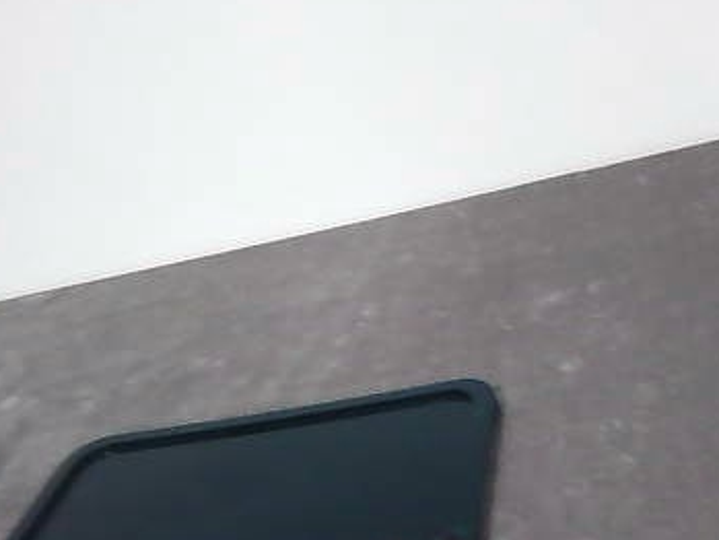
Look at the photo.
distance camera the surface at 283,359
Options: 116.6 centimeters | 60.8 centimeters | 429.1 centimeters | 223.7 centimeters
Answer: 60.8 centimeters
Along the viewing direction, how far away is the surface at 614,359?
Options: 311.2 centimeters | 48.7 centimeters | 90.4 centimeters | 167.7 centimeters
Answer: 48.7 centimeters
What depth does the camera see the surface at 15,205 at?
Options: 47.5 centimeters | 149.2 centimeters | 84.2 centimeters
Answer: 84.2 centimeters
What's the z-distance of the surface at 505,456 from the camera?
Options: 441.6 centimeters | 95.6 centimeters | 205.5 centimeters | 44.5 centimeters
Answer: 44.5 centimeters
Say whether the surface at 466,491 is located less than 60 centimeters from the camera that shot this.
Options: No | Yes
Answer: Yes
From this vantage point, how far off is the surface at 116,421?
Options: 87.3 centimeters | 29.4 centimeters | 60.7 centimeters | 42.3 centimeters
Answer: 60.7 centimeters
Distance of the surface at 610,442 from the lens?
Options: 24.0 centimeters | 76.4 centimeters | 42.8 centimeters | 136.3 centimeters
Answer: 42.8 centimeters
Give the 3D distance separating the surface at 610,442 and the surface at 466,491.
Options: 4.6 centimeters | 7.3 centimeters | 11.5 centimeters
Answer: 7.3 centimeters
